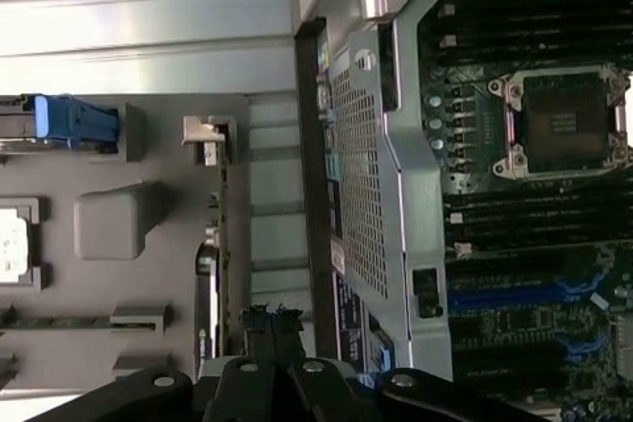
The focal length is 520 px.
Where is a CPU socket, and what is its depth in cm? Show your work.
Position in the image: (563, 115)
Edges: (504, 126), (624, 120)
Span in pixels = sqrt((624 - 504)**2 + (126 - 120)**2) = 120 px
Actual span ~ 8.1 cm
Depth = focal length * actual span / span in pixels = 520 * 8.1 / 120 = 35.1 cm
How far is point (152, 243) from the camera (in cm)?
36.7
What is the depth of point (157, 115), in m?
0.364
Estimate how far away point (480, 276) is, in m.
0.355
